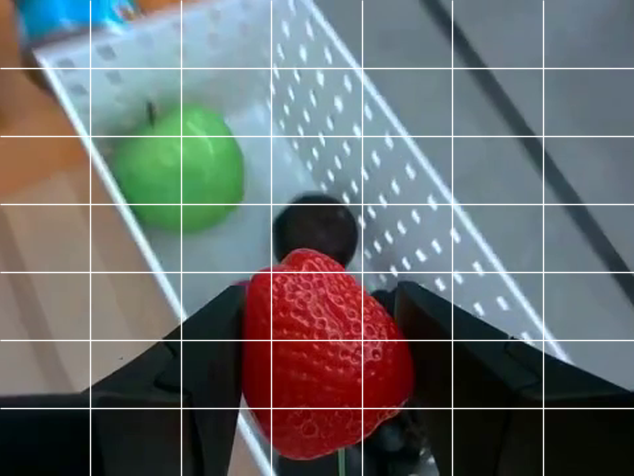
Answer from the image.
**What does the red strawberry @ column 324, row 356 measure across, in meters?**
0.036 metres

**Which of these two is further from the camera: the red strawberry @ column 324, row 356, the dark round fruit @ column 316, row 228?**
the dark round fruit

